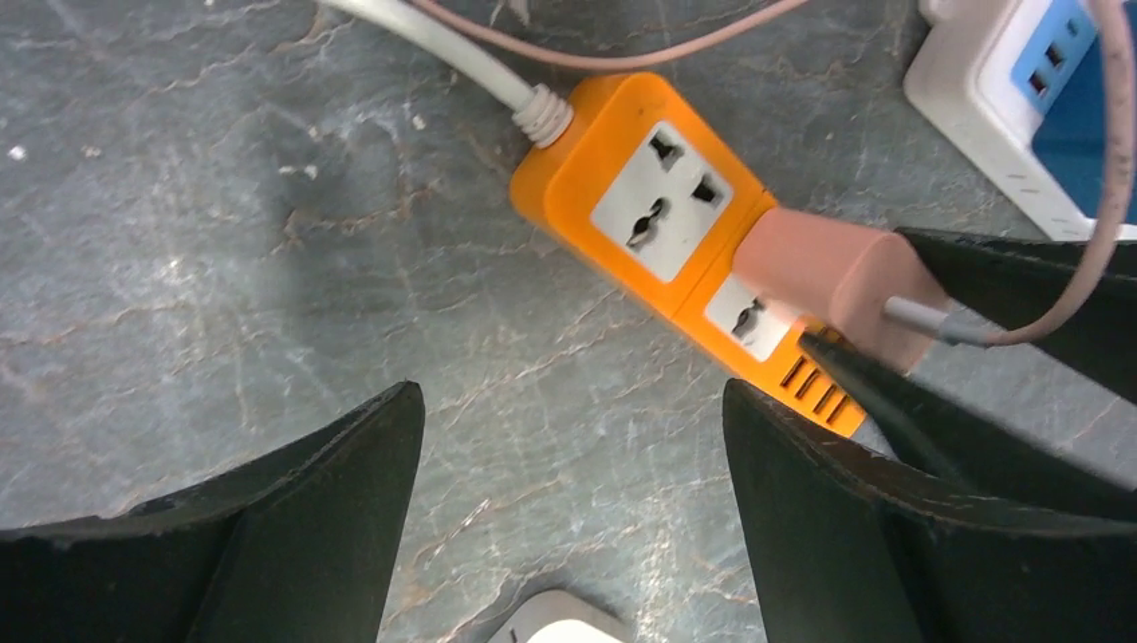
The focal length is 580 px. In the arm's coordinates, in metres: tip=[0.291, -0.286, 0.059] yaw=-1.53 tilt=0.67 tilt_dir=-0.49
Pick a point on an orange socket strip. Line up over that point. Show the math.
Orange socket strip: pixel (633, 110)
Going straight down, the gripper lands at: (516, 337)
Gap right in the image ≈ 0.025 m
Gap up in the image ≈ 0.070 m
Image right, in the arm's axes = (cos(yaw), sin(yaw)) = (cos(-1.53), sin(-1.53)) = (0.041, -0.999)
Image up, in the arm's axes = (-sin(yaw), cos(yaw)) = (0.999, 0.041)
Move = gap right * image right + gap up * image up = 0.025 * (0.041, -0.999) + 0.070 * (0.999, 0.041) = (0.071, -0.022) m
Goal = tip + move = (0.291, -0.286) + (0.071, -0.022) = (0.362, -0.308) m
Distance to move = sqrt(0.071^2 + (-0.022)^2) = 0.074 m
Already lined up (within 0.02 m)? 0.074 >= 0.02, so no
